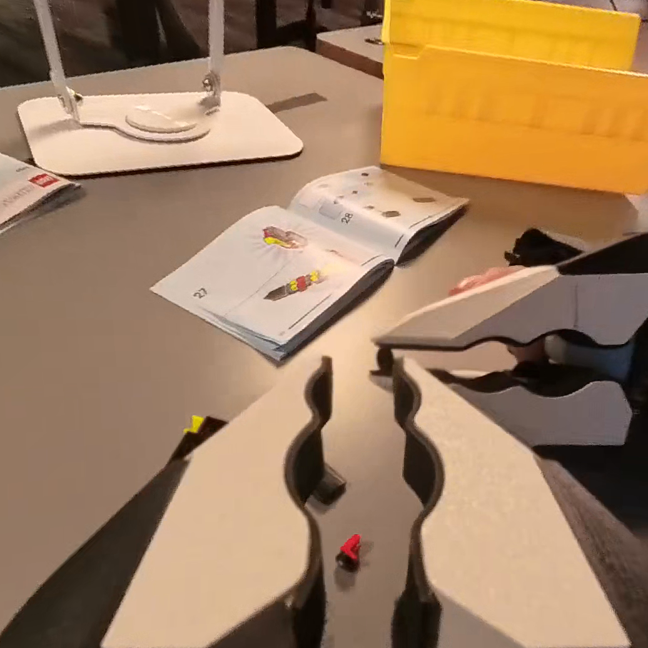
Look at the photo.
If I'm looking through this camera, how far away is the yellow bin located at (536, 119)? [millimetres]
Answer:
468
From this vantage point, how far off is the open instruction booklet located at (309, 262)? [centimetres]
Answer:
35.5
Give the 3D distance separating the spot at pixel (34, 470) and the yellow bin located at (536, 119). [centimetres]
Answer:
46.5
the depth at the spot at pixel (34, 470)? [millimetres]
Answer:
229
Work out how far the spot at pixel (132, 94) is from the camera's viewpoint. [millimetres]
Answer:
587
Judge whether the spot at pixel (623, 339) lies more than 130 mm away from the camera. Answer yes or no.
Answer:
yes
